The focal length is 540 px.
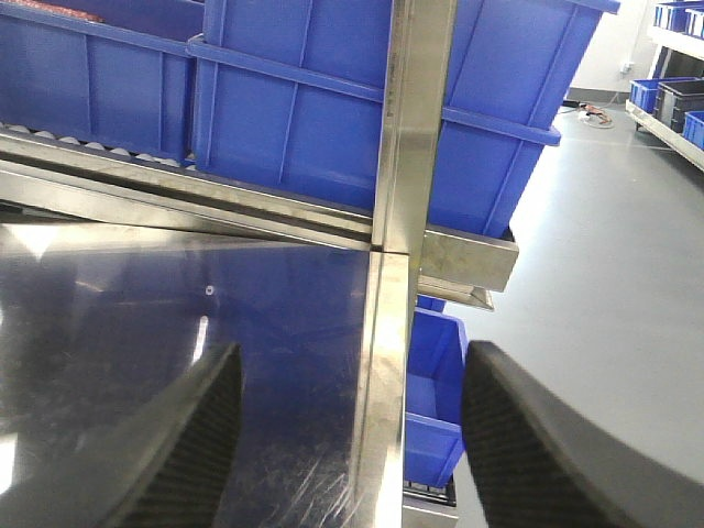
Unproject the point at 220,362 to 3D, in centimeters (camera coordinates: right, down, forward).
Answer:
(-2.6, 2.3, 10.7)

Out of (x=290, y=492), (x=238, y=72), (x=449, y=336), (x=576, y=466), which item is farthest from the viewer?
(x=449, y=336)

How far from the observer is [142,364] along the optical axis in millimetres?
465

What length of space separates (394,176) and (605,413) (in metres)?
1.103

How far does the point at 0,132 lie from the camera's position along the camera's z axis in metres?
0.699

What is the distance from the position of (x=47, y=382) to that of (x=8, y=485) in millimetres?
96

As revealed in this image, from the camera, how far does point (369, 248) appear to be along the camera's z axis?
2.299 ft

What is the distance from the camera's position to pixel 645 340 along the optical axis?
5.631ft

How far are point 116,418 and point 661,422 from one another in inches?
55.25

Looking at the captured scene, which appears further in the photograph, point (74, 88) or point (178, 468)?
point (74, 88)

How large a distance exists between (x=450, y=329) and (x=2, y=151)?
96.5 cm

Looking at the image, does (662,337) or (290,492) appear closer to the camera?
(290,492)

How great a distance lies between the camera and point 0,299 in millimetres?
527

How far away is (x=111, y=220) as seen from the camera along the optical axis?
693 mm

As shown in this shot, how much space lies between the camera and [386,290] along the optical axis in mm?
595

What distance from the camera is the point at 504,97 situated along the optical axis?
0.669 m

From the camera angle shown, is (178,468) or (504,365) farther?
(504,365)

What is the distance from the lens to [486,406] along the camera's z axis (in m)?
0.106

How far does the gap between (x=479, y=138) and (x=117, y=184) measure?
47.3 cm

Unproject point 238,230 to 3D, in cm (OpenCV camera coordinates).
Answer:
(-14.3, -2.0, 68.7)

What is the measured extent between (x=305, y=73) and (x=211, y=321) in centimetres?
31.9

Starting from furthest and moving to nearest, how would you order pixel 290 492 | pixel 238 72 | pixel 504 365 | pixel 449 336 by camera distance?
pixel 449 336
pixel 238 72
pixel 290 492
pixel 504 365

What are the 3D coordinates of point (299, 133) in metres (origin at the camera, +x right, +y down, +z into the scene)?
(-0.067, -0.148, 0.708)
